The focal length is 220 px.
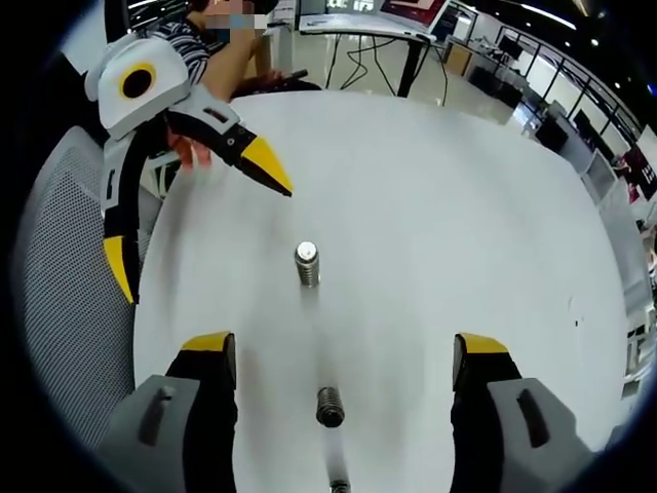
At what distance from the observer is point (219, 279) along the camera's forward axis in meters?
0.17

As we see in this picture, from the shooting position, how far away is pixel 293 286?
0.18m

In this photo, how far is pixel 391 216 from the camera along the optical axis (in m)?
0.22

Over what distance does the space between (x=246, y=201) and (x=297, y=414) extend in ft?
0.68

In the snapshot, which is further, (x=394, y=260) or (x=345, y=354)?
(x=394, y=260)

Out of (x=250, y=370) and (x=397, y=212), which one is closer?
(x=250, y=370)

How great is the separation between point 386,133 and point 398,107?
0.12 metres

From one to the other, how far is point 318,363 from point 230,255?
0.12 metres

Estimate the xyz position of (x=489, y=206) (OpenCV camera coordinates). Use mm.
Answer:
(209, -50, 242)

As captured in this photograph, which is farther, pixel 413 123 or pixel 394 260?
pixel 413 123

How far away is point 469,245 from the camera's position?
0.21m

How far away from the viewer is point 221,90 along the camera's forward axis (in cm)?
28.8

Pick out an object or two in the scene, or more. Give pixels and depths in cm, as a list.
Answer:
- spring-covered pin (306,263): 13.1 cm

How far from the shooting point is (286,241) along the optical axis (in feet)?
0.64

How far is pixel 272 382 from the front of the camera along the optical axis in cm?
13.8

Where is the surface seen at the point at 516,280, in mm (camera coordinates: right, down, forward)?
(218, 45, 193)

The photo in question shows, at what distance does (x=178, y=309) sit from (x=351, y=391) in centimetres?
16.8

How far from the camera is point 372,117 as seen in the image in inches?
12.31
